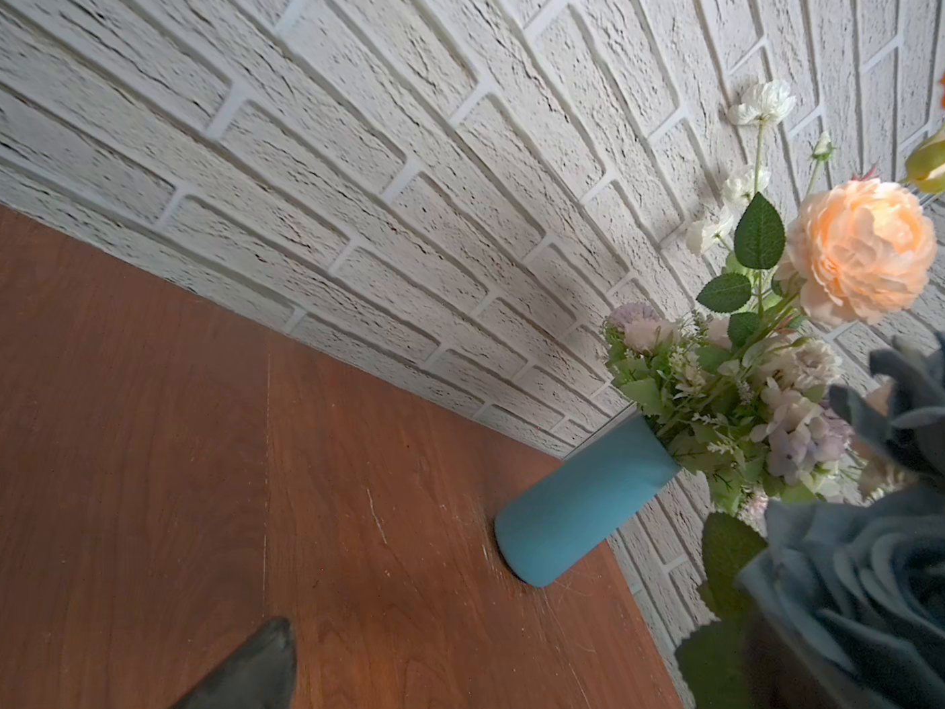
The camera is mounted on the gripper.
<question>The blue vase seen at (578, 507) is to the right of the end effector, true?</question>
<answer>yes</answer>
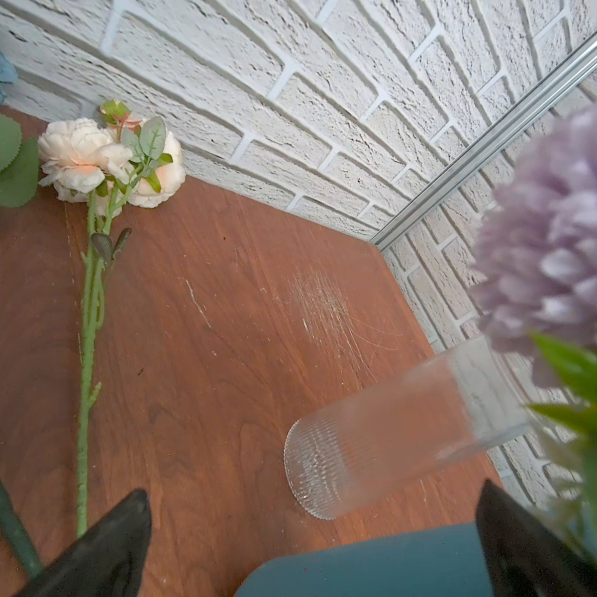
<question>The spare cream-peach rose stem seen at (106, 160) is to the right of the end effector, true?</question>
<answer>no</answer>
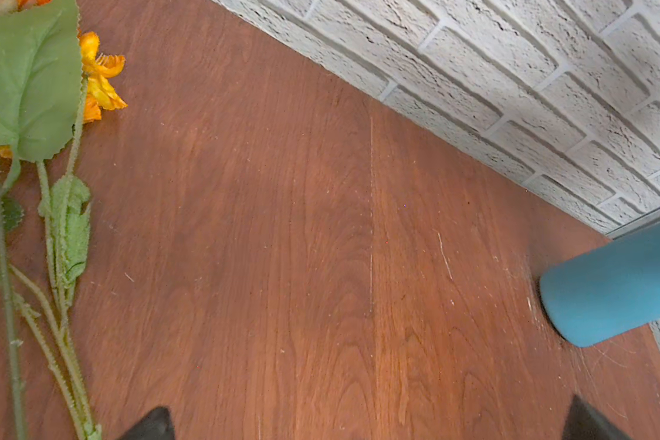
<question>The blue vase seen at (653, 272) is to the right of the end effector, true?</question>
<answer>yes</answer>
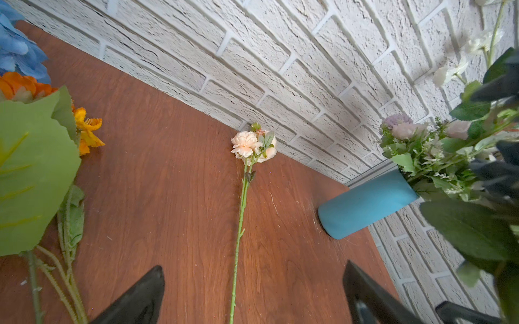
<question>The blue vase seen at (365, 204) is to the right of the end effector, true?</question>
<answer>yes</answer>
